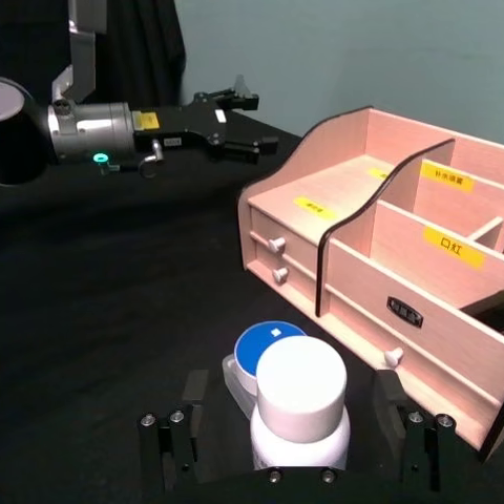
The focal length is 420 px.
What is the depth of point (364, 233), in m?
0.36
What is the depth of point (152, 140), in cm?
42.1
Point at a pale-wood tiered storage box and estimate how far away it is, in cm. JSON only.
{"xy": [386, 205], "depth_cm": 34.5}
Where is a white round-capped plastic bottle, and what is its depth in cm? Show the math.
Position in the image: (300, 425)
Opposite edges: (257, 402), (343, 402)
Span in the image = 343 - 257 = 86 px
True span ~ 3.4 cm
Distance = focal length * true span / span in the image = 420 * 3.4 / 86 = 16.6 cm
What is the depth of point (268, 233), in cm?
40.0
